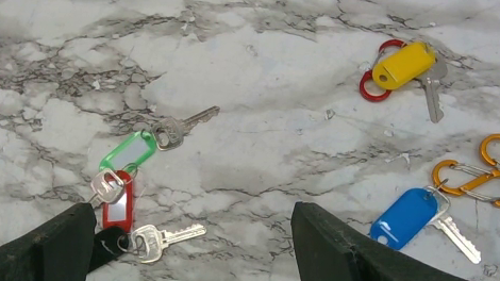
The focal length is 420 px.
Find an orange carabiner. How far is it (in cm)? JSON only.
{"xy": [482, 176], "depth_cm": 26.2}
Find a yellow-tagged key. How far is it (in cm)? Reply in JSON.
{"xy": [414, 59], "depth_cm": 28.7}
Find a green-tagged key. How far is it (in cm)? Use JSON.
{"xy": [139, 146], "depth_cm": 31.4}
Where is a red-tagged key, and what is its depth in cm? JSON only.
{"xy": [118, 215], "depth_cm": 29.7}
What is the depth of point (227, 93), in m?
0.316
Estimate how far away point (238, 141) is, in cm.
30.2
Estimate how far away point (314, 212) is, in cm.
13.1
